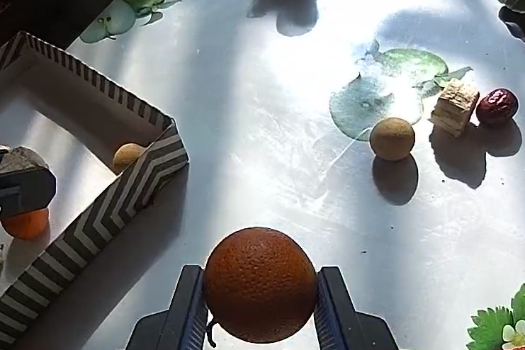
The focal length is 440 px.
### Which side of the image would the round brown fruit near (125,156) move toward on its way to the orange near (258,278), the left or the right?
right

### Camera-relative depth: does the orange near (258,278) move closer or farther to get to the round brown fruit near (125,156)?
farther

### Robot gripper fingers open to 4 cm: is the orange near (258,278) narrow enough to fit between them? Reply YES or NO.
YES

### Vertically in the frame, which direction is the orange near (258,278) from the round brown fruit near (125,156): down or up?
down

